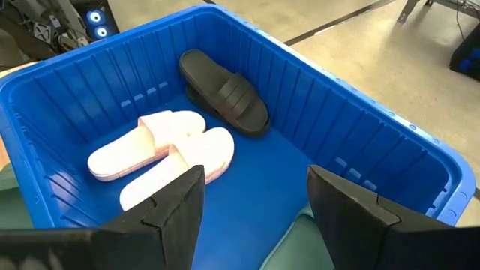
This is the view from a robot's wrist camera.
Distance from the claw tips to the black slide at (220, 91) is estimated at 40.5 centimeters.
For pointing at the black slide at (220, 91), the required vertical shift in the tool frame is down.
